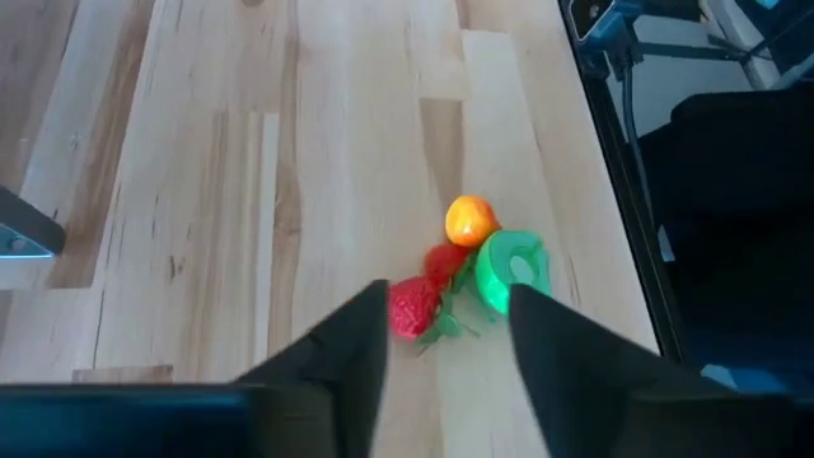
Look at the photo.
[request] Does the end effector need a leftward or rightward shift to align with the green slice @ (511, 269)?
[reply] right
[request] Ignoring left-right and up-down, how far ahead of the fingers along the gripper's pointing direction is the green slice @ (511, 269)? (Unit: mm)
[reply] 115
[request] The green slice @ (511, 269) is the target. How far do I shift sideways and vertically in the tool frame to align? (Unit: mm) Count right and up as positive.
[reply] (47, -43)
